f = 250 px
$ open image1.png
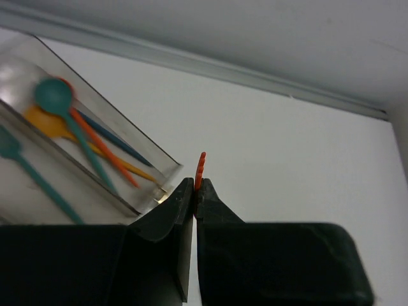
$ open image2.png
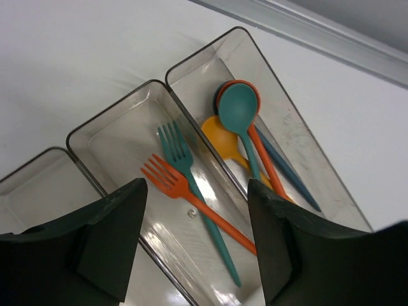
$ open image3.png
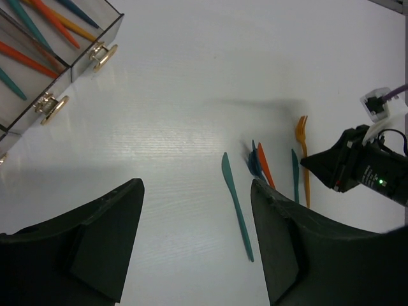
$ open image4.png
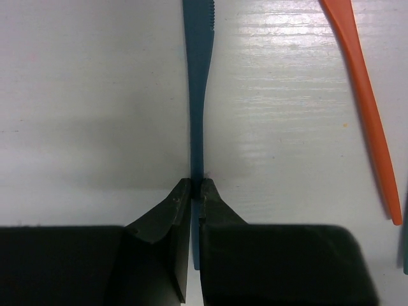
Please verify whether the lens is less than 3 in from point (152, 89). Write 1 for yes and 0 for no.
0

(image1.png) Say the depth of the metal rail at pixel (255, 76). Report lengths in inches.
The metal rail at pixel (255, 76) sits about 20.9 in away.

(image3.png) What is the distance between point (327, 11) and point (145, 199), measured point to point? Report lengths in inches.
The distance is about 19.9 in.

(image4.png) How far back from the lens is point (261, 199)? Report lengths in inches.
Close to 6.0 in.

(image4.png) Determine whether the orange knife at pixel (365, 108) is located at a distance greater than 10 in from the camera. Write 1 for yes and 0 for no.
0

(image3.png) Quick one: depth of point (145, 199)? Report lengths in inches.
Approximately 13.0 in.

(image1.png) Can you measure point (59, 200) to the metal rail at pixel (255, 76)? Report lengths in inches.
16.9 in

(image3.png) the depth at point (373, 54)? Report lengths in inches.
About 22.4 in.

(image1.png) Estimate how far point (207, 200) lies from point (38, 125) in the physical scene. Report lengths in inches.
Around 11.0 in.

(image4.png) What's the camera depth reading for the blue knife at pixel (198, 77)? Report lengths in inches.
4.8 in.

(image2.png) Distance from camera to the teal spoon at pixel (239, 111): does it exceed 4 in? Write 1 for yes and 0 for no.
1

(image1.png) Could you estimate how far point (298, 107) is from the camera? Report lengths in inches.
I'd estimate 21.8 in.

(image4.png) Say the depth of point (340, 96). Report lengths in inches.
The depth is 4.9 in.

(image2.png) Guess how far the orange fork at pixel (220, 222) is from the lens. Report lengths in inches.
Roughly 9.5 in.

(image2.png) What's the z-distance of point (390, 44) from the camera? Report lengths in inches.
Its depth is about 12.5 in.

